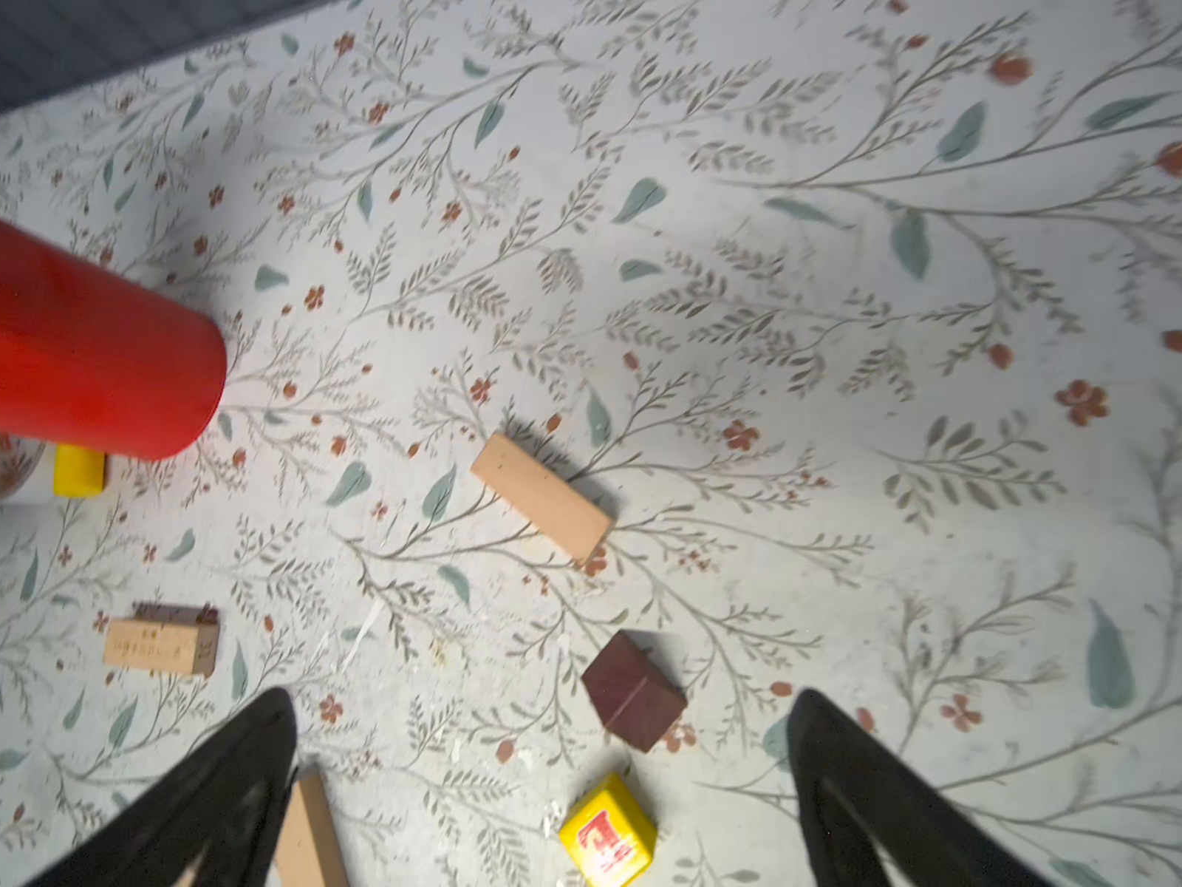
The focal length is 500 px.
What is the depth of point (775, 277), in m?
0.245
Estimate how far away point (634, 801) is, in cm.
21.5
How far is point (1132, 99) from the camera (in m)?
0.214
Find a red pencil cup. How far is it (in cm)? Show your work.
Location: (9, 340)
Edges: (17, 435), (71, 255)
Span in pixels = √((71 - 17)² + (435 - 255)²) = 188 px
Real span ≈ 9.7 cm
Distance = focal length × real span / span in pixels = 500 × 9.7 / 188 = 25.8 cm
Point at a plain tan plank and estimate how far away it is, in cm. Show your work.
Location: (526, 485)
Edges: (484, 448), (598, 544)
Span in pixels = √((598 - 484)² + (544 - 448)²) = 149 px
Real span ≈ 7.4 cm
Distance = focal length × real span / span in pixels = 500 × 7.4 / 149 = 24.8 cm
